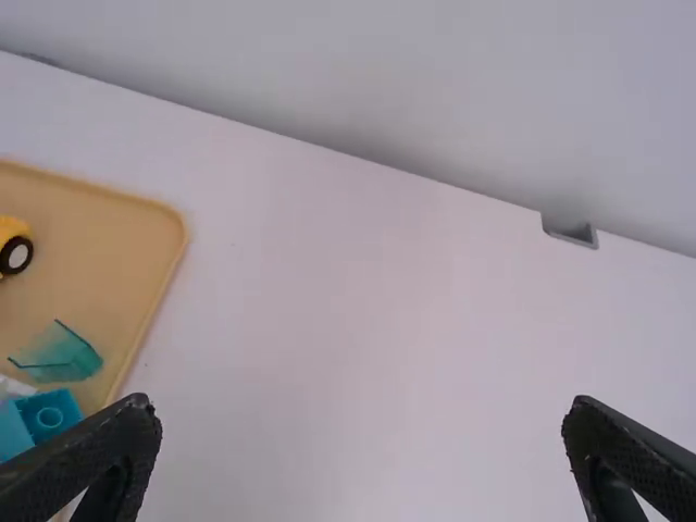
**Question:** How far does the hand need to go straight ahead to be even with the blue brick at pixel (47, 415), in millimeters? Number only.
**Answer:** 111

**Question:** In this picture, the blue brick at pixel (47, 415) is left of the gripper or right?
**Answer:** left

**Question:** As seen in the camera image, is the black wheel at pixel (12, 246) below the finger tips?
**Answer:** no

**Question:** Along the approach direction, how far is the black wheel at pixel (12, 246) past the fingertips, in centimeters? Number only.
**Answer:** 19.3

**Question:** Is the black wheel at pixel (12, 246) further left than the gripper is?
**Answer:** yes

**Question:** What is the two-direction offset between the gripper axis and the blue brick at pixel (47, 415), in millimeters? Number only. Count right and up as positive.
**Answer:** (-181, -113)

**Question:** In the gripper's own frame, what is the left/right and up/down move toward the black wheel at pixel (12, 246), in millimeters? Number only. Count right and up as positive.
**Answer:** (-236, -42)

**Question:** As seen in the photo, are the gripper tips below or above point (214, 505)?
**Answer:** above

